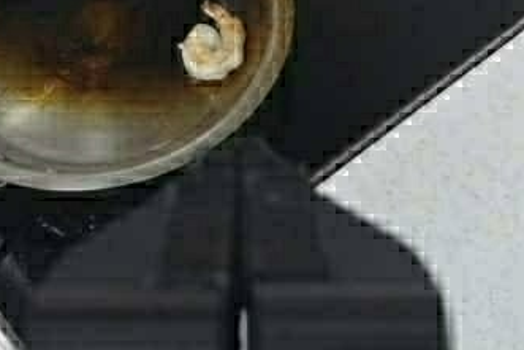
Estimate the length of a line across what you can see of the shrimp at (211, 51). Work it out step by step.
Physical span ≈ 3.7 cm
Endpoints: (196, 78), (232, 16)
Span in the image = √((232 - 196)² + (78 - 16)²) = 72 px
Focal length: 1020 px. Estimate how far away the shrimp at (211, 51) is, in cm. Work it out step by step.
Depth = focal length × physical span / span in the image = 1020 × 3.7 / 72 = 52.4 cm
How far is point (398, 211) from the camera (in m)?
0.491
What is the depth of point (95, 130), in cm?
50.8
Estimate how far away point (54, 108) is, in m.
0.515
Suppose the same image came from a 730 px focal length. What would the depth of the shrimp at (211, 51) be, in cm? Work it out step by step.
Depth = focal length × physical span / span in the image = 730 × 3.7 / 72 = 37.5 cm
